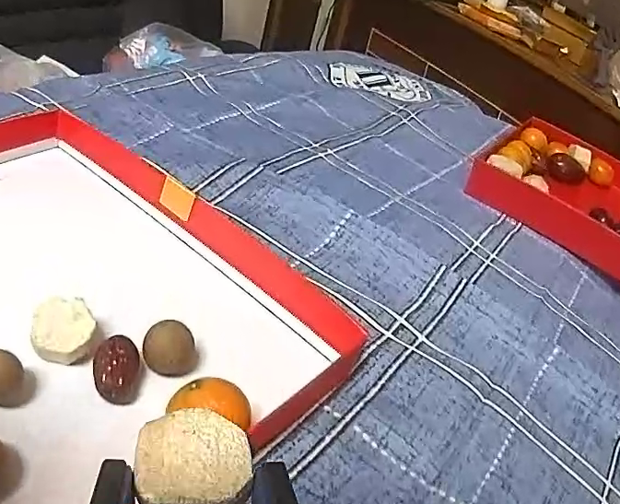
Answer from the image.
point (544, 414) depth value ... 11.7 inches
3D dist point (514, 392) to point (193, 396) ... 7.6 inches
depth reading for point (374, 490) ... 8.8 inches
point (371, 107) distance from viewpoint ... 22.8 inches
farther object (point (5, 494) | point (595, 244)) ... point (595, 244)
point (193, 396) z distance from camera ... 7.8 inches
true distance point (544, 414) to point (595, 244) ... 8.2 inches
